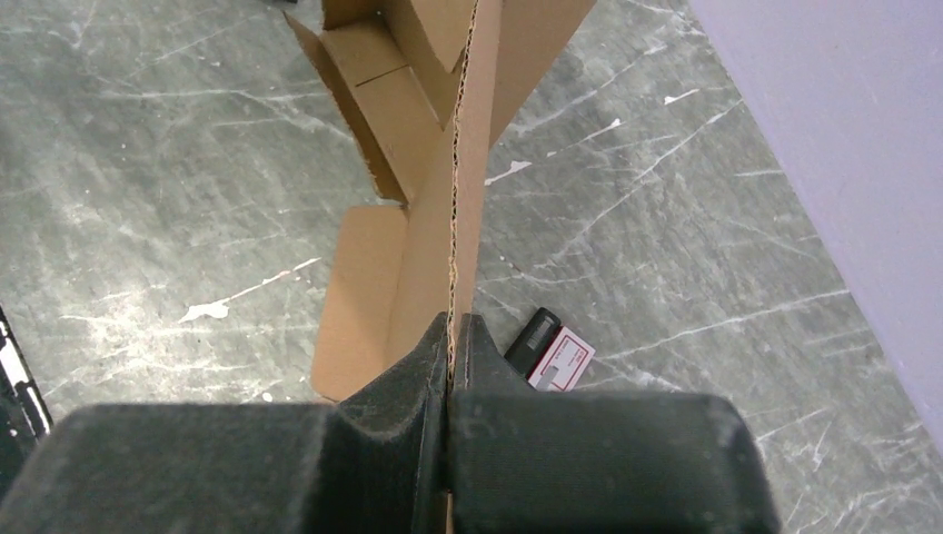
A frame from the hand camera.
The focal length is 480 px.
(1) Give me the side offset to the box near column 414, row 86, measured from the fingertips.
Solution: 5.7 centimetres to the left.
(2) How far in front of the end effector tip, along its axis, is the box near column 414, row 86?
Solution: Approximately 33.1 centimetres.
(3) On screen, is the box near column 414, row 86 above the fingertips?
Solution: Yes.
